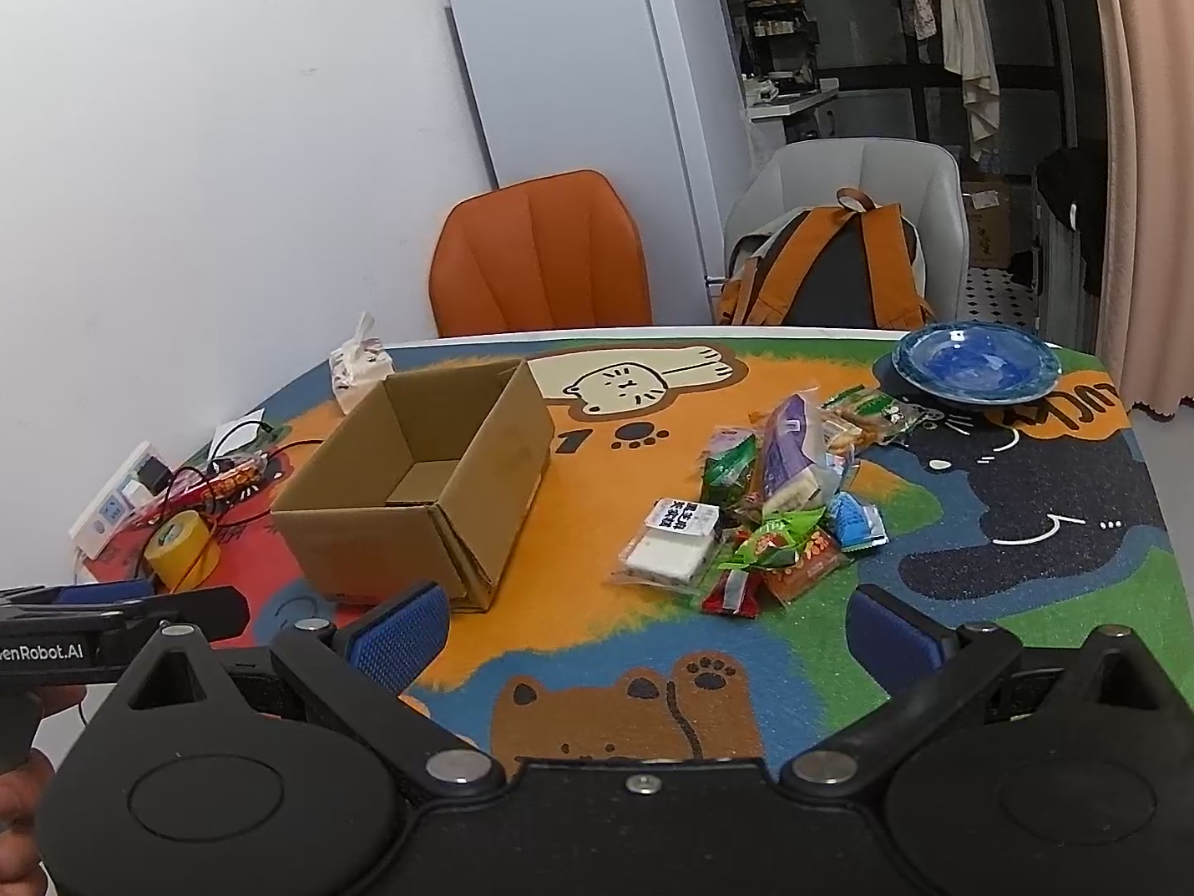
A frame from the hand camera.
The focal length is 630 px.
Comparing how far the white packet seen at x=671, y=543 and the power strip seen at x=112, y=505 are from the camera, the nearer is the white packet.
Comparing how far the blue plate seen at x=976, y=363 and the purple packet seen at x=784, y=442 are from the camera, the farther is the blue plate.
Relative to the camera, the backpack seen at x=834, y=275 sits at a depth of 89.2 cm.
